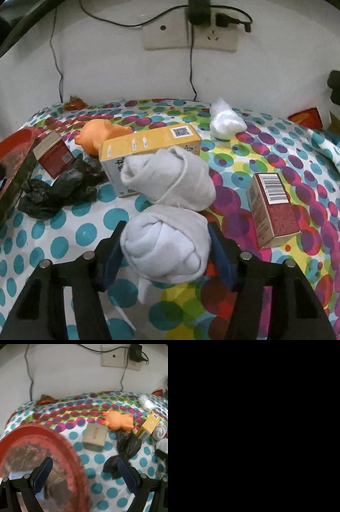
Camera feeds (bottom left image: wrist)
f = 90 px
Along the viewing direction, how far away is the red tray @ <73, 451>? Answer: Somewhere near 15.4 centimeters.
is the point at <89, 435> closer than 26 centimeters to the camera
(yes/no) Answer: Yes.
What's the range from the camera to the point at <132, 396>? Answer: Looks like 31.0 centimeters.
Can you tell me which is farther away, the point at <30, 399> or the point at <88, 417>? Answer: The point at <30, 399> is the more distant one.
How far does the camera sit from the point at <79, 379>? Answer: I'd say 27.9 centimeters.
